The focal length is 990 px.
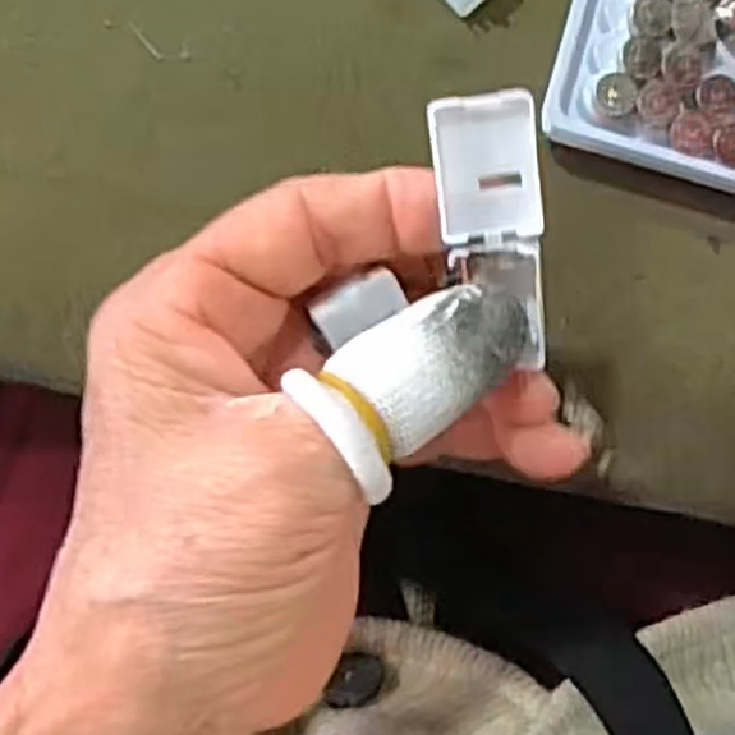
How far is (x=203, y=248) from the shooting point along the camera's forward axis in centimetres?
19.4

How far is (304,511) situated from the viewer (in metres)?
0.172

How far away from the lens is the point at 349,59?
27.8cm

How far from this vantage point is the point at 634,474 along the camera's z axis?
0.922 ft

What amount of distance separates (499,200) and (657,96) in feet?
0.311

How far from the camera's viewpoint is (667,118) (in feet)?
0.858

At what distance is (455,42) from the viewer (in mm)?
279

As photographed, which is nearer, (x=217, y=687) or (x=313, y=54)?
(x=217, y=687)

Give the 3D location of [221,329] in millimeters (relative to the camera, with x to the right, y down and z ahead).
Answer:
(-28, -7, 194)

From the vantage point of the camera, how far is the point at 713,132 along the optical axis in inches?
10.29

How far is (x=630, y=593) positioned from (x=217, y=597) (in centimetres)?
27.7

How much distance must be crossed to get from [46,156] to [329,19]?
86mm

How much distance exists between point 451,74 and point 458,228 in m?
0.102

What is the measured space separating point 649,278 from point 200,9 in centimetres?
14.6

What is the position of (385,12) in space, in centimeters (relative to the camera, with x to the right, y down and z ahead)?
(0.5, -9.9, 27.8)

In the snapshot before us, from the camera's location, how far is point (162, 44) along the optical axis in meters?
0.274

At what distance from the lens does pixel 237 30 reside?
27.5 centimetres

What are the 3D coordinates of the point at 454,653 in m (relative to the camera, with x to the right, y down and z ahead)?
(0.028, 0.093, 0.321)

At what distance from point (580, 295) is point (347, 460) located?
128 mm
